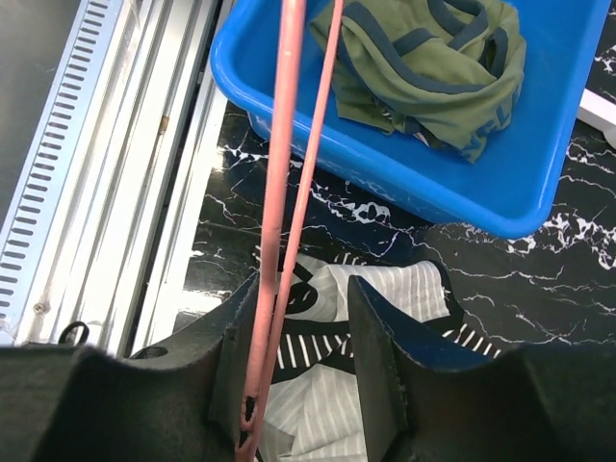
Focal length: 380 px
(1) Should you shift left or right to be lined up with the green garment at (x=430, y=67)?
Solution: right
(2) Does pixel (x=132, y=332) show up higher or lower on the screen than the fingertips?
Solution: lower
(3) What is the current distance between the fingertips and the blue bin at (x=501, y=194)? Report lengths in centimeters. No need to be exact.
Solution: 29
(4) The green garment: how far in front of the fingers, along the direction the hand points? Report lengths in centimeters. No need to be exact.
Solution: 28
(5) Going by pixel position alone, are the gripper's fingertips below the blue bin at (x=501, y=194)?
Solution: yes
